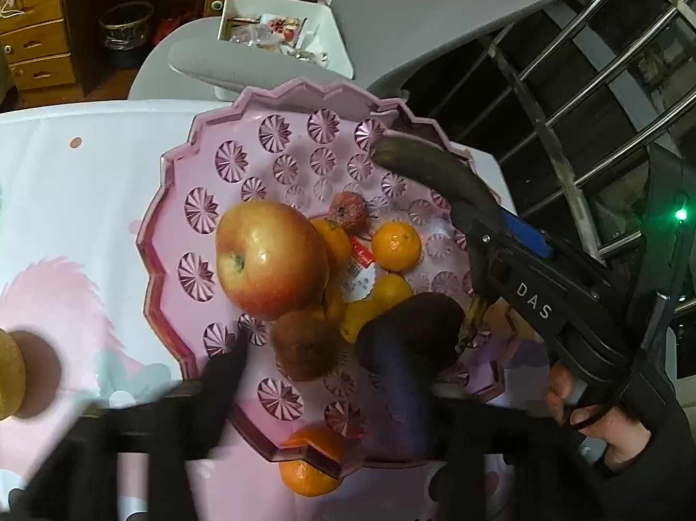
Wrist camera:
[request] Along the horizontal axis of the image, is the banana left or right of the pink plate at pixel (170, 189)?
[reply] right
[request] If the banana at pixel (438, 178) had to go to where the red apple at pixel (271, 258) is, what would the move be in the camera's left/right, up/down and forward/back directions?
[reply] 3.8 inches left, 1.9 inches down, 1.2 inches back
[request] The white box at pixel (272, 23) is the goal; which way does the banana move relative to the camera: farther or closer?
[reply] farther
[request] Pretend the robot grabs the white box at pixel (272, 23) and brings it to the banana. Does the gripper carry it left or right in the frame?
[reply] right
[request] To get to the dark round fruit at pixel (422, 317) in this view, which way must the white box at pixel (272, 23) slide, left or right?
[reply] right
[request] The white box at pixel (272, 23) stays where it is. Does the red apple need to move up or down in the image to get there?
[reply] up
